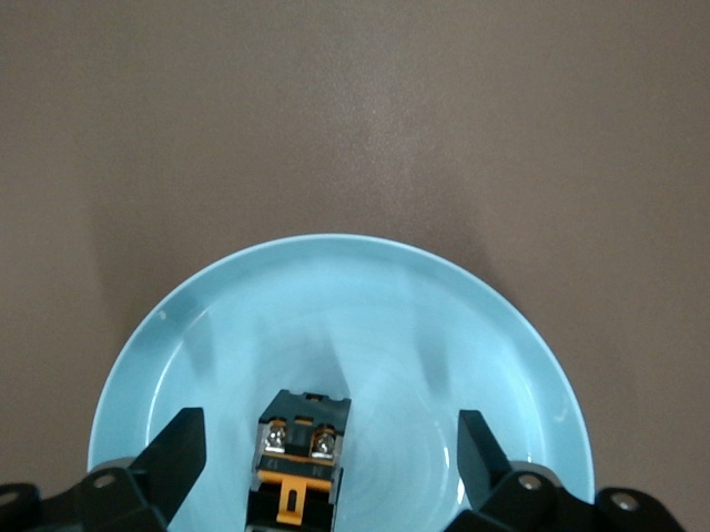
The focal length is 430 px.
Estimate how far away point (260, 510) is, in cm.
14.1
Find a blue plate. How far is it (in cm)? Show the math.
Pixel: (375, 321)
Edge pixels: (107, 383), (568, 383)
Size in the image = 568 − 107 = 461 px
True size ≈ 16.8 cm
Depth = focal length × true size / size in the image = 430 × 16.8 / 461 = 15.7 cm
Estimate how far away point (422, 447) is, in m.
0.169
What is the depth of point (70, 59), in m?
0.175
